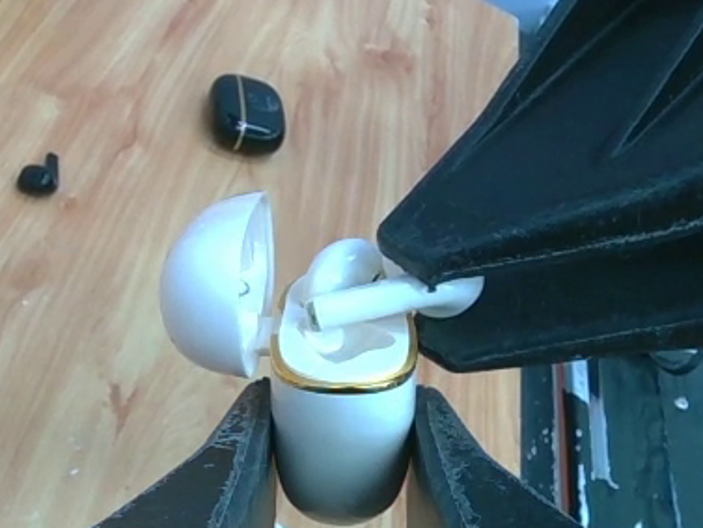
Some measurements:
the point at x=41, y=198 distance from lens (inches)	15.5
the point at x=86, y=27 camera range (inches)	19.0
the point at x=86, y=27 to the point at x=601, y=418 straight line (inches)	15.0
3D dist the point at x=543, y=389 to the point at x=344, y=120 (inches)	8.5
farther from viewpoint the point at x=344, y=120 vs the point at x=448, y=280	point at x=344, y=120
the point at x=601, y=418 depth from viewpoint (inches)	18.5
lens-to-point at x=330, y=25 distance (inches)	23.6
the point at x=543, y=389 depth (inches)	18.6
